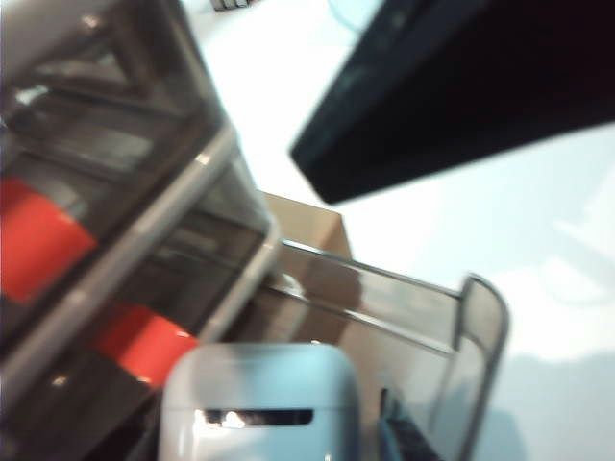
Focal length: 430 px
For this image, determine the depth of the spot at (446, 255). In mm, please. A rough figure will do.
Answer:
311
Can you tell me whether the spot at (258, 164) or the spot at (421, 109) is closer to the camera?
Answer:
spot at (421, 109)
What is the direct line distance between the spot at (258, 164) and the spot at (272, 374), in mm? A rough figure will do.
Answer:
336
Check whether the distance from the camera to the spot at (514, 115) is below 100 mm. Reply YES or NO.
Answer:
YES
How far is the spot at (446, 255) to the spot at (514, 115), in mm? A rough figure will do.
Answer:
258
